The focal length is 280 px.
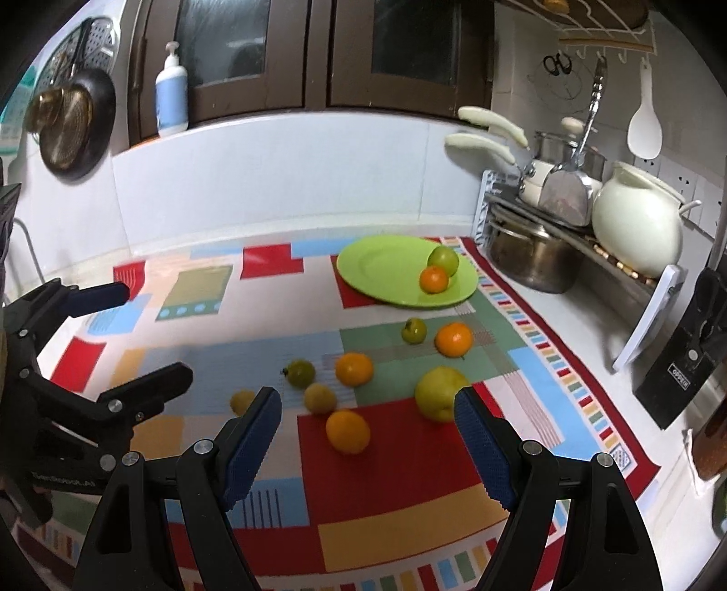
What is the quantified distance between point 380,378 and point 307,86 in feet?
1.659

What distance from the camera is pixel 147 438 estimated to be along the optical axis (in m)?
0.184

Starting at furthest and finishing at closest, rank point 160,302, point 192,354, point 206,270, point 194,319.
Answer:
point 206,270
point 160,302
point 194,319
point 192,354

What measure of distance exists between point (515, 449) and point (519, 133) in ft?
1.622

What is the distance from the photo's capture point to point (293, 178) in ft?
1.408

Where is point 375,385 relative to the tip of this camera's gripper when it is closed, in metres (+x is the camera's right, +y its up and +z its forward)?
(0.007, -0.034, 0.137)

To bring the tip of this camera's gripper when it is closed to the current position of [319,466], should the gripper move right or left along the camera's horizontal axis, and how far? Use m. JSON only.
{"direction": "left", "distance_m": 0.039}

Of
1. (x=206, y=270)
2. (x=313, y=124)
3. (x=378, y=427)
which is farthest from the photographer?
(x=206, y=270)

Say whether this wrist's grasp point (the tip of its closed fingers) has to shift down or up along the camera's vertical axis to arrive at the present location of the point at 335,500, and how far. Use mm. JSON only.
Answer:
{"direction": "down", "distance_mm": 103}

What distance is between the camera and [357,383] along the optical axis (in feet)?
0.833

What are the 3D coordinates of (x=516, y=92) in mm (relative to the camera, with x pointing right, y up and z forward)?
(313, 460, 388)

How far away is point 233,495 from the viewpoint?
0.061 m

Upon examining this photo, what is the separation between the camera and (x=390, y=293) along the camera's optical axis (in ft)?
1.232

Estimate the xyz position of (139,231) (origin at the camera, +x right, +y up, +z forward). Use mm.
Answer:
(-439, 156, 388)

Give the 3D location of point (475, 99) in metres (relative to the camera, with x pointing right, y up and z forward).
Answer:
(0.235, 0.467, 0.449)

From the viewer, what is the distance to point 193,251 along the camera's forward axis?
428 mm

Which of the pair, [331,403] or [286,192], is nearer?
[331,403]

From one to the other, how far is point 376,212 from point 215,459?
0.502 metres

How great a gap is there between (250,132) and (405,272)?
350 mm

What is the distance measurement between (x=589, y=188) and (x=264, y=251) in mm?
540

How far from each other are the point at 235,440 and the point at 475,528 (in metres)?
0.188

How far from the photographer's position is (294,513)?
0.528 feet

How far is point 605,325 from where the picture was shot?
0.364 meters

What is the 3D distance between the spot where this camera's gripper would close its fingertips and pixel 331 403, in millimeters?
113

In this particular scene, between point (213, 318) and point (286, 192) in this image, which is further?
point (286, 192)

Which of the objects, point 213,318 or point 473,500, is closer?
point 473,500

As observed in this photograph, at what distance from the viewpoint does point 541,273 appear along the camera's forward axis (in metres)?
0.410
